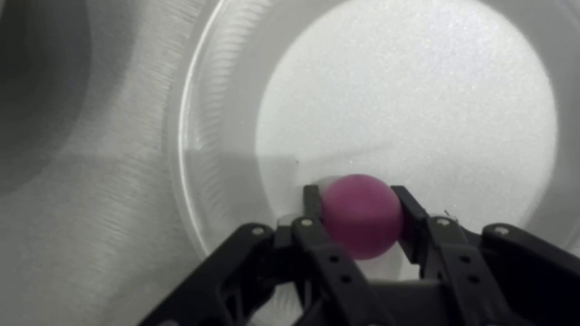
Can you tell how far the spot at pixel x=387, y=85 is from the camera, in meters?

0.173 m.

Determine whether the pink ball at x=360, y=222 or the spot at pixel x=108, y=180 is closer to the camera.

The pink ball at x=360, y=222.

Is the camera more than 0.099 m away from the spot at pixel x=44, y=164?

Yep.

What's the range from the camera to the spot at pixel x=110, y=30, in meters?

0.169 m.

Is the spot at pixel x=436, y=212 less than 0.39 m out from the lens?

Yep.

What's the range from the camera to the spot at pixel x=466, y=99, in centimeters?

17.5 cm.

